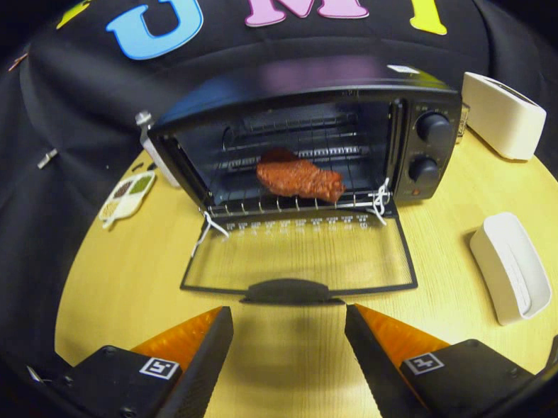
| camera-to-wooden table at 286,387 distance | 16.9 cm. |
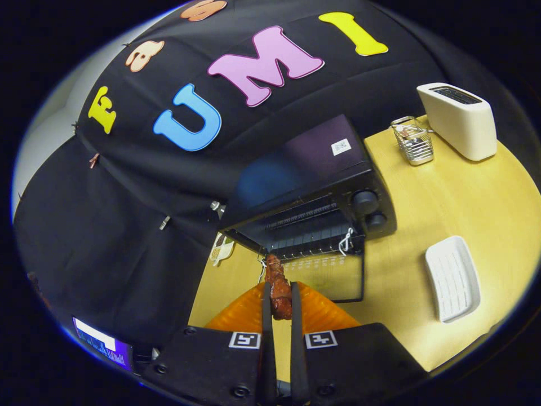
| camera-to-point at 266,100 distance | 58.3 cm. |
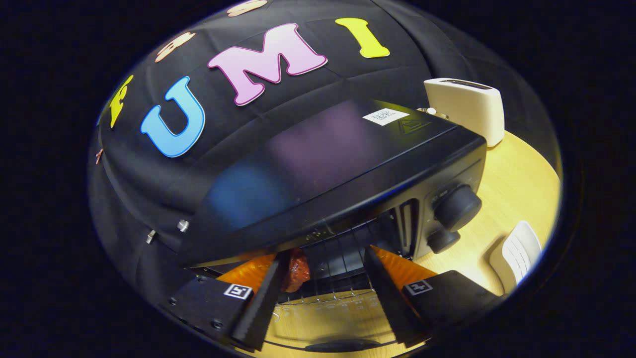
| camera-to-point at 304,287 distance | 21.3 cm. |
